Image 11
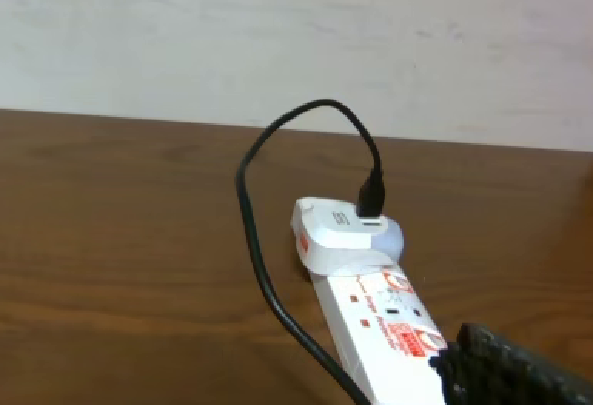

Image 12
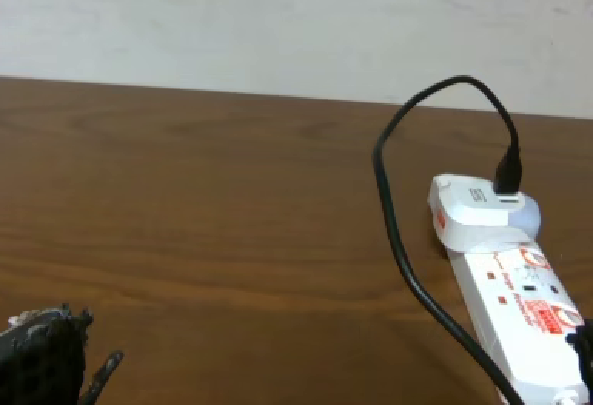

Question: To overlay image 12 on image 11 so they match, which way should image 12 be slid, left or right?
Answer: Left.

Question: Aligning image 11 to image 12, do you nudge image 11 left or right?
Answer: Right.

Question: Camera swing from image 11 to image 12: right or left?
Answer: Left.

